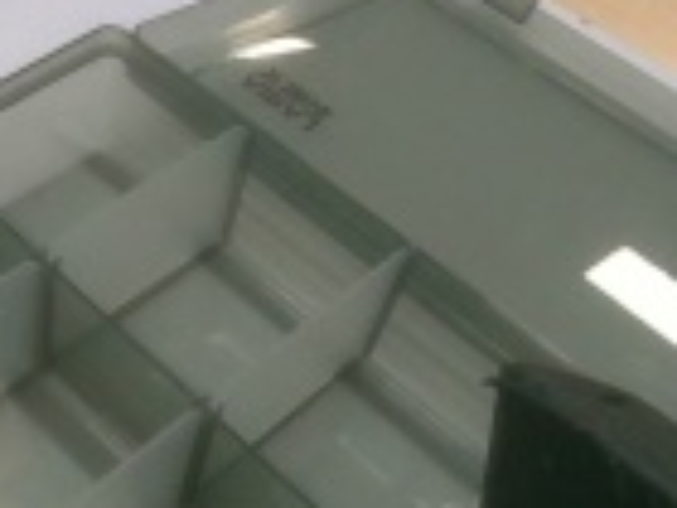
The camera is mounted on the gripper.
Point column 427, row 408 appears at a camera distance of 10.4 inches.
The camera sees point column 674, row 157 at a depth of 13.4 inches.
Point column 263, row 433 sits 9.6 inches from the camera.
